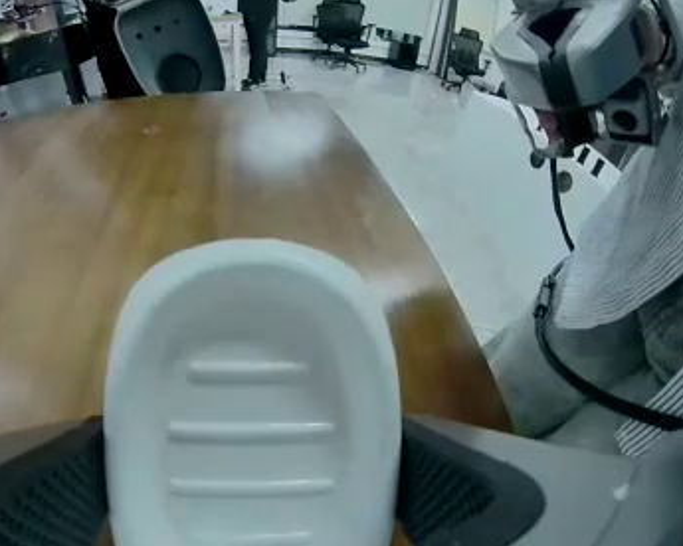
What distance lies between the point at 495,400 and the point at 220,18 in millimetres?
2936

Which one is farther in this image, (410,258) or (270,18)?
(270,18)

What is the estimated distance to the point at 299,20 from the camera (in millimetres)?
3262

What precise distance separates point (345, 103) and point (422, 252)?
2.706 meters

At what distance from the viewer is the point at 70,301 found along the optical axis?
4.95 inches

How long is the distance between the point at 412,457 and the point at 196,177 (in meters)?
0.252

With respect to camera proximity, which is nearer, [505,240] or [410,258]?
[410,258]

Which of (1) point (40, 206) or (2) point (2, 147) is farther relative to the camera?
(2) point (2, 147)

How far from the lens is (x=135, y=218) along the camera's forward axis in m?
0.182

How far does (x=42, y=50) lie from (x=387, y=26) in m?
4.385

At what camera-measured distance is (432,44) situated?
12.387 feet

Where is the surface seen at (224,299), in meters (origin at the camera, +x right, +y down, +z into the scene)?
(-0.028, 0.007, 0.068)

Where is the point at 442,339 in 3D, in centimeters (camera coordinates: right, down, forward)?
(6.1, 3.8, 18.0)

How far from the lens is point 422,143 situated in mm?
2237

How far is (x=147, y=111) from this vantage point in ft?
1.035

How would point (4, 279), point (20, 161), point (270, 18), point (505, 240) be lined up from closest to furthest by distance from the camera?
point (4, 279)
point (20, 161)
point (505, 240)
point (270, 18)

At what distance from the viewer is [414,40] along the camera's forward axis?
3.748m

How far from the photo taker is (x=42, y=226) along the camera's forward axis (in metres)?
0.153

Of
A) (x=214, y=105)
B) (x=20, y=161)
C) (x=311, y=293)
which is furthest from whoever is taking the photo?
(x=214, y=105)

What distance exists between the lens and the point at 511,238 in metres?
1.477

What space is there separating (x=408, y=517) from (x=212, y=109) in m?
0.434

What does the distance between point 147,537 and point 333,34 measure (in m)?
4.400

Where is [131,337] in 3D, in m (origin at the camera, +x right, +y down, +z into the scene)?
(-0.048, 0.016, 0.057)
